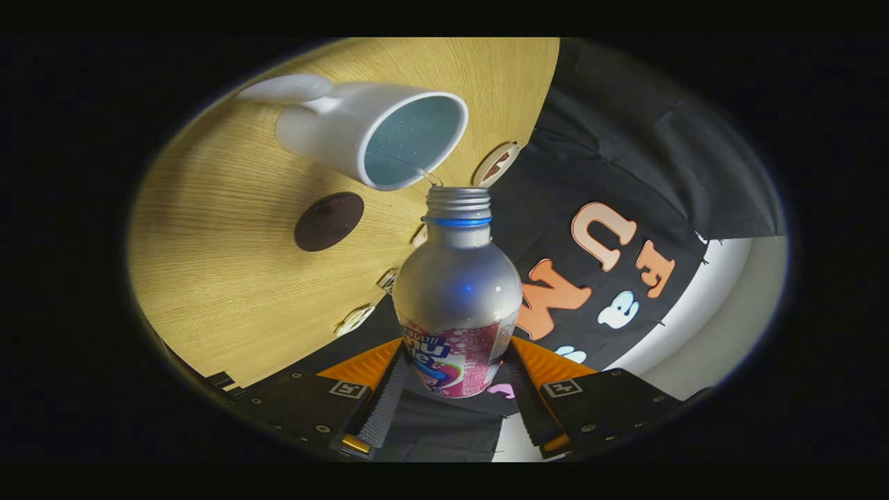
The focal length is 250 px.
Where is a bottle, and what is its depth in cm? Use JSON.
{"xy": [457, 298], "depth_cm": 9.5}
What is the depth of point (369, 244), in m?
0.493
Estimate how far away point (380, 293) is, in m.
0.773
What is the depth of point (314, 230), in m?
0.306
